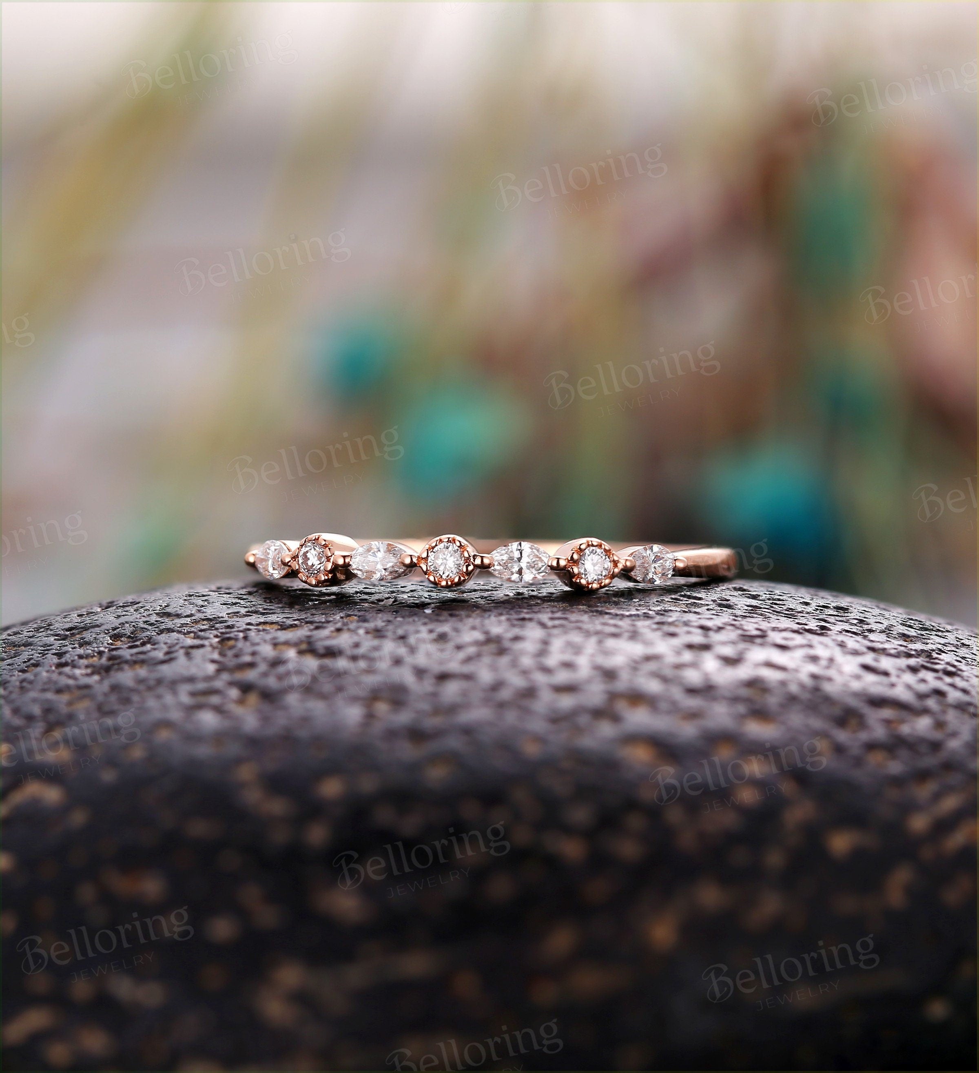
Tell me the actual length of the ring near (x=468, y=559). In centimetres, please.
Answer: 1.8 centimetres
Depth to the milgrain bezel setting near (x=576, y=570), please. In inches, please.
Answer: 2.0 inches
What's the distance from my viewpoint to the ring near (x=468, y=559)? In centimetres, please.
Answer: 5.2 centimetres
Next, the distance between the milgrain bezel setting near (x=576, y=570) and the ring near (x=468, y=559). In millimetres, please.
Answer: 4 millimetres
